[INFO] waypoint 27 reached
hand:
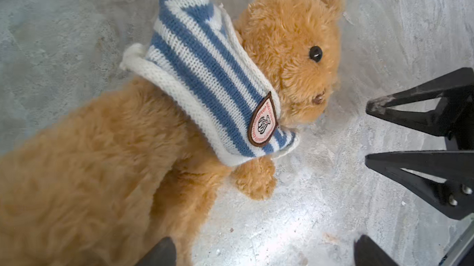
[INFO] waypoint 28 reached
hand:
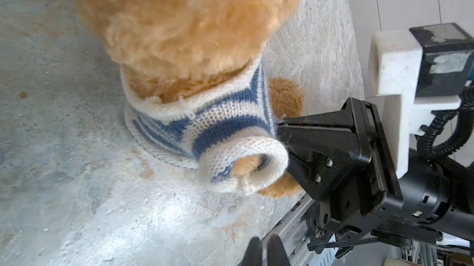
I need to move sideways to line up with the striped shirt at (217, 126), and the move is 1.7cm left.
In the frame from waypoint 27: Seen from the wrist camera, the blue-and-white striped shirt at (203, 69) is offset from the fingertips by 3.5cm left.
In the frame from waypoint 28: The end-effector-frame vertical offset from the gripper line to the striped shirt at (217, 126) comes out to 4.4cm up.
